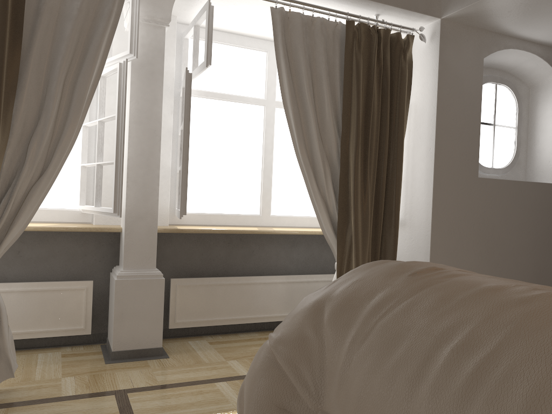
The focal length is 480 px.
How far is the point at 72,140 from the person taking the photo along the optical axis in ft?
8.25

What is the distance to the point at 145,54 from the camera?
9.76 feet

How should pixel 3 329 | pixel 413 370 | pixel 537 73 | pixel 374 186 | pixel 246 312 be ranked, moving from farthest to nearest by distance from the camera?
pixel 537 73 > pixel 246 312 > pixel 374 186 > pixel 3 329 > pixel 413 370

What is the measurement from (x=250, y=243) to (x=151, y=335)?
1.05m

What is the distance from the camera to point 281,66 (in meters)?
2.97

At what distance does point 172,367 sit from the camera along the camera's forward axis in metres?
2.84

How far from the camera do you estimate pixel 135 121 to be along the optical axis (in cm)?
296

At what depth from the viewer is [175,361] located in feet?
9.65

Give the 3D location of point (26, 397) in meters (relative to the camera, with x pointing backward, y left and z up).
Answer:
(-2.33, 1.22, -0.93)

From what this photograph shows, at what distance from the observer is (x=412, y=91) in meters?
3.49

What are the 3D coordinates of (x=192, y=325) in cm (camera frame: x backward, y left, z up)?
(-340, 60, -84)

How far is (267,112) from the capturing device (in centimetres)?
383

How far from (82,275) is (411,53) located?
2705 mm

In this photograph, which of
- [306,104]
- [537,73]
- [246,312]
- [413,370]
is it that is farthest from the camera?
[537,73]

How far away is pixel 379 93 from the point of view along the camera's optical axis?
127 inches

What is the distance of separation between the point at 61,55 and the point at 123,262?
124 centimetres

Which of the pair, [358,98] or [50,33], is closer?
[50,33]

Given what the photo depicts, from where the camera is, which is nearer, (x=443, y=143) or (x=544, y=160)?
(x=443, y=143)

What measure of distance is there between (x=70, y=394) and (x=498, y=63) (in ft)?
12.1

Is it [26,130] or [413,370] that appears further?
[26,130]

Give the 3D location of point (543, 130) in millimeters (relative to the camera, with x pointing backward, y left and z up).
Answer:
(-3852, -2157, 615)

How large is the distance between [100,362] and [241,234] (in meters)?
1.33

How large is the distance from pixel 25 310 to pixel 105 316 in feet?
1.65
